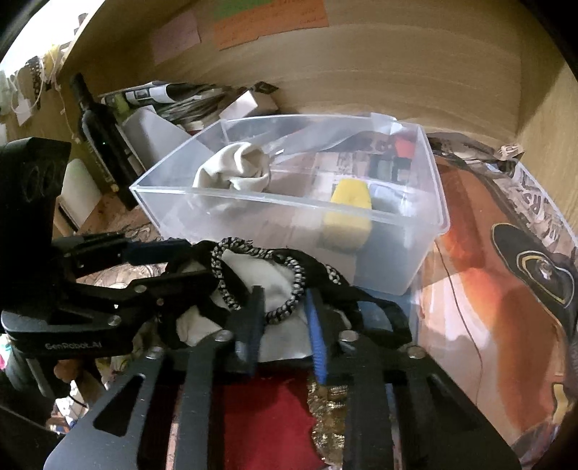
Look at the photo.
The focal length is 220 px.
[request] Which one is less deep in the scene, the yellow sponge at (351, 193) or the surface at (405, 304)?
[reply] The surface at (405, 304).
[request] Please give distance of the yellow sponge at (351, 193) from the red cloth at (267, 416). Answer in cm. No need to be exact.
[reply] 18 cm.
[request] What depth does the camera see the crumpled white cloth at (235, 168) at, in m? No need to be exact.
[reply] 0.20 m.
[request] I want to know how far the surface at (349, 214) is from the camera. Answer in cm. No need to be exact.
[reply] 11 cm.
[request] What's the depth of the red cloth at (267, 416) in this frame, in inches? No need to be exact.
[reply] 4 in.
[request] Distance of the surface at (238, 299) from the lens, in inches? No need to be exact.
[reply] 5 in.
